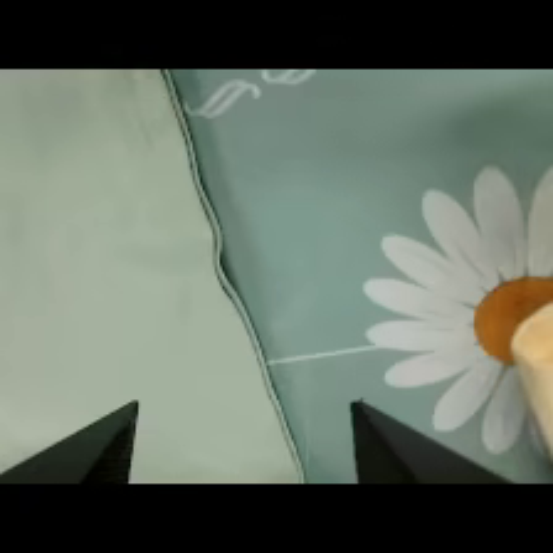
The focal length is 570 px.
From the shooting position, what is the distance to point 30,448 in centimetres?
38.4

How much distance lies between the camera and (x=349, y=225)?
0.239m

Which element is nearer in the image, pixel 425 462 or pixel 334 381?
pixel 425 462

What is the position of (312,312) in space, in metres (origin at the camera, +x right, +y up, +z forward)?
(0.034, -0.002, 0.266)

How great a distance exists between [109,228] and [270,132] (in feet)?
0.332

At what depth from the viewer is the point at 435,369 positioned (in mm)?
255

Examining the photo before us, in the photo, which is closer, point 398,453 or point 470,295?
point 398,453

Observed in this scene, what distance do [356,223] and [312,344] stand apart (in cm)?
6.6

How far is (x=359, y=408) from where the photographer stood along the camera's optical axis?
0.618 feet

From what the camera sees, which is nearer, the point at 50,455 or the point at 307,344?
the point at 50,455

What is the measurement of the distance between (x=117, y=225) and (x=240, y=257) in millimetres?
68

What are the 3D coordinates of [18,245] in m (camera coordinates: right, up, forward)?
(-0.123, 0.034, 0.315)

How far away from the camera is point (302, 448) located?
30.9 cm

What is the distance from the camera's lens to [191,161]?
0.253 metres

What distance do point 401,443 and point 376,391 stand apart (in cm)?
11.7

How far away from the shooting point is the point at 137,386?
0.330 m

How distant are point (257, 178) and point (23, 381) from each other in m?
0.212

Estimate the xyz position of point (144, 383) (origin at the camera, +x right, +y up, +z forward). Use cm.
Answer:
(-5.5, -4.4, 32.7)

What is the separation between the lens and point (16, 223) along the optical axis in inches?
12.09

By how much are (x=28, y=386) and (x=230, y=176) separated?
20.3 centimetres

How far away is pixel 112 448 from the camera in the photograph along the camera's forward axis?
0.163 m
